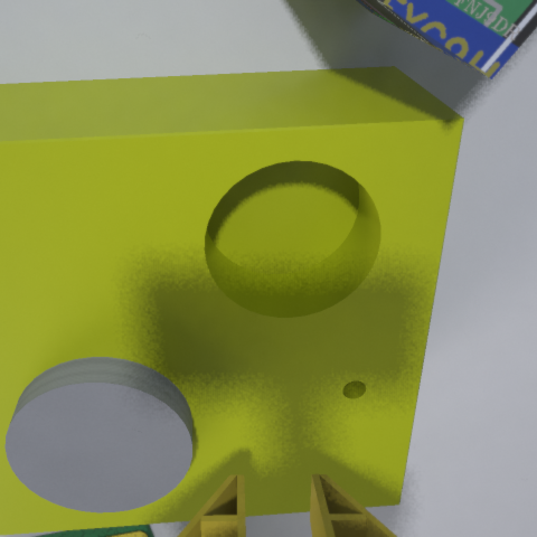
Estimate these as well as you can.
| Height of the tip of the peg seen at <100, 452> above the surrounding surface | 0.01 meters |
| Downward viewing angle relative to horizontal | 59° |
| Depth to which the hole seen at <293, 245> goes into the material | 0.02 meters |
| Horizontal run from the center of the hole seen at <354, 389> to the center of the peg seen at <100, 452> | 0.07 meters |
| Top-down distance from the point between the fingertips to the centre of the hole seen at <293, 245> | 0.05 meters |
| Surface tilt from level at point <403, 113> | 90° |
